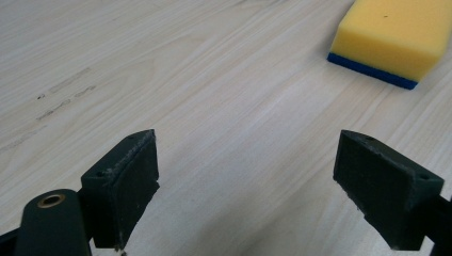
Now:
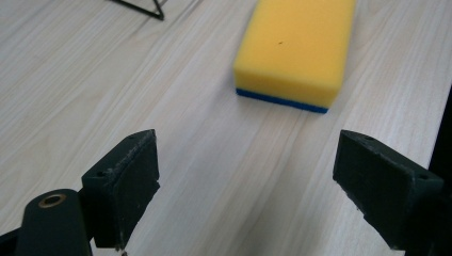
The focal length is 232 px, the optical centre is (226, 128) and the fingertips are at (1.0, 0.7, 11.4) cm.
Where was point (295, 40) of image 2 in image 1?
[399, 16]
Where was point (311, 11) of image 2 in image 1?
out of view
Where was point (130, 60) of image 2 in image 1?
[233, 20]
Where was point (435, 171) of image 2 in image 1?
out of view
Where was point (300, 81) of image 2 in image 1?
[400, 46]
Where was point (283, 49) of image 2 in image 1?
[387, 21]
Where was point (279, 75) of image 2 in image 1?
[382, 38]
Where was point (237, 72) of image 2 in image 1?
[340, 31]
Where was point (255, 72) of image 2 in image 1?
[358, 33]
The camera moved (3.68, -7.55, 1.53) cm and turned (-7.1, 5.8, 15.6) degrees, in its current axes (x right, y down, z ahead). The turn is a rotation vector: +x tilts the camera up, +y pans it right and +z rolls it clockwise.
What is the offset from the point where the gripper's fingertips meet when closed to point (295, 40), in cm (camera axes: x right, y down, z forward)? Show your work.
Same point in image 1: (399, 16)
Lens distortion: small
Without the rotation = (399, 16) rotated by (7.1, -5.8, -15.6) degrees = (337, -55)
Parallax in y = -55 − 40 = -95 px
Pixels from centre = -55 − 128 = -183 px
Depth = (focal length × move down − pixels from centre × move ahead) / parallax = (232 × (-7.55) − (-183) × 1.53) / (-95) = (-1751.6 − (-279.99)) / (-95) = -1471.61 / (-95) = 15.5 cm
Right of the camera = (x − centre x) × depth / focal length = (295 − 226) × 15.5 / 232 = 4.6 cm
Down from the camera = (y − centre y) × depth / focal length = (40 − 128) × 15.5 / 232 = -5.9 cm
Offset = (right, down, depth) − fingertips = (4.6, -5.9, 15.5) − (1.0, 0.7, 11.4) = (3.6, -6.6, 4.1) cm
Between the fingers? no
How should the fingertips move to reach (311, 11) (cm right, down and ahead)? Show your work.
Same point in image 1: out of view, so can't triangulate
Estimated depth ≈ 16.3 cm
Right of the camera ≈ 6.1 cm
Down from the camera ≈ -8.3 cm
Offset = (right, down, depth) − fingertips = (6.1, -8.3, 16.3) − (1.0, 0.7, 11.4) = (5.1, -9.0, 4.9) cm
Between the fingers? no
